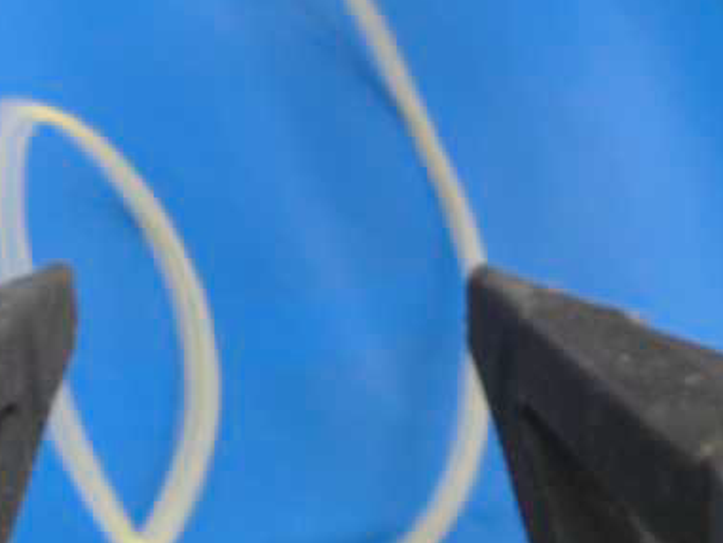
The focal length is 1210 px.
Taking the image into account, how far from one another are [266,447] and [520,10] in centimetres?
15.6

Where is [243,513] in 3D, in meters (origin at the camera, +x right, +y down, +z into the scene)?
(-0.031, 0.063, 0.314)

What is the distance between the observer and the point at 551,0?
0.377 metres

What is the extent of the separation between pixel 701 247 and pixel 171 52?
16.4 centimetres

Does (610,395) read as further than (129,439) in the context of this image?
No

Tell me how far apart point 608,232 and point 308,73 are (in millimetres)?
98

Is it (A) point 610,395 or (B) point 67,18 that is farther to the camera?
(B) point 67,18

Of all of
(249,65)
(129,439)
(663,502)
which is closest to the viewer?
(663,502)

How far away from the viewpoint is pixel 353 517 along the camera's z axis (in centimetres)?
32.1

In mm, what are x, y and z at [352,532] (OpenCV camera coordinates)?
(-3, 69, 319)

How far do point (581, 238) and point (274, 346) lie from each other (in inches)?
3.75

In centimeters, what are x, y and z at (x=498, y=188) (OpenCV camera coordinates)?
(3.9, -2.4, 35.4)

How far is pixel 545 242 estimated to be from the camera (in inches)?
13.84

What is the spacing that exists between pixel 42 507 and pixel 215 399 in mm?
53

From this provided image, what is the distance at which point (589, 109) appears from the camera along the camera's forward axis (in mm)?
367

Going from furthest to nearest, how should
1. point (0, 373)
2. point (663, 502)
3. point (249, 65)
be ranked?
point (249, 65)
point (0, 373)
point (663, 502)

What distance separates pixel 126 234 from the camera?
0.327 meters

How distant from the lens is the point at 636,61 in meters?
0.377

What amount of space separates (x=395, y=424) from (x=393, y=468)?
1.2 centimetres

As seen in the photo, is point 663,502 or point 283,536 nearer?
point 663,502

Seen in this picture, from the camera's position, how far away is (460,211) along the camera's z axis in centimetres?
35.1

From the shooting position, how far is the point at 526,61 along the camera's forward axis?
1.208 feet

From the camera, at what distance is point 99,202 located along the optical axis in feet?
1.076
